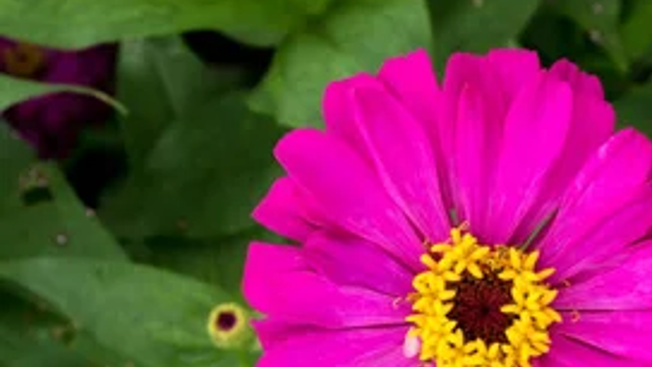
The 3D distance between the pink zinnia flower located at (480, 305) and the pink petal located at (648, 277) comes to 2.3 centimeters.
